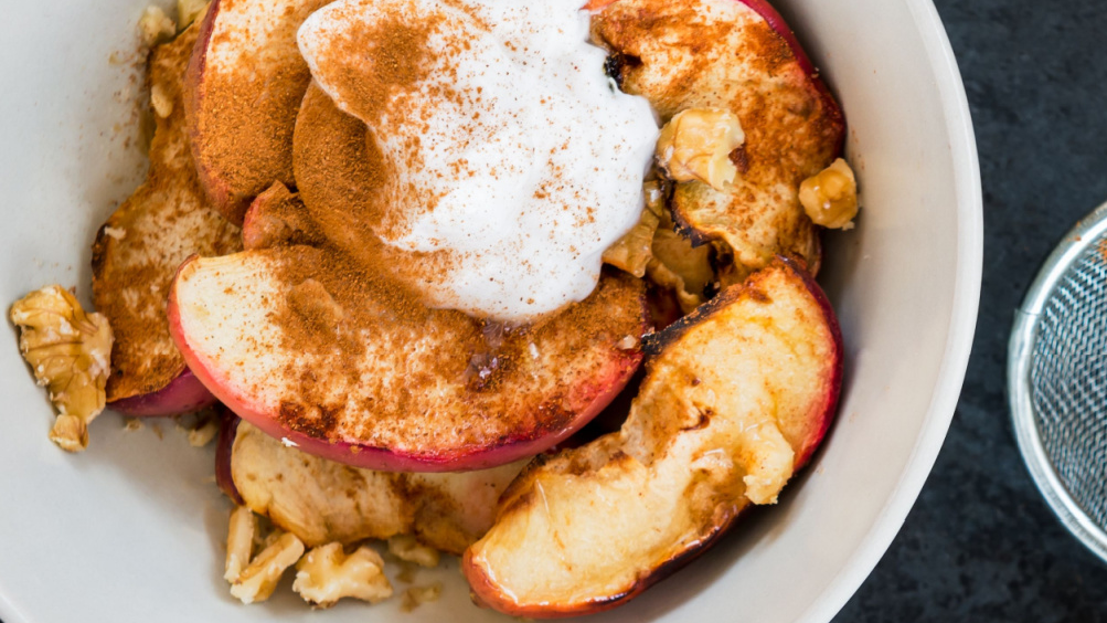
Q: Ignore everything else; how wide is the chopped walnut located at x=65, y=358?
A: ~0.013 m
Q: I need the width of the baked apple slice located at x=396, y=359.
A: ~0.027 m
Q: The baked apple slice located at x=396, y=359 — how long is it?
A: ~0.069 m
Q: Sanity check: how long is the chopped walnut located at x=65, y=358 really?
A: ~0.026 m
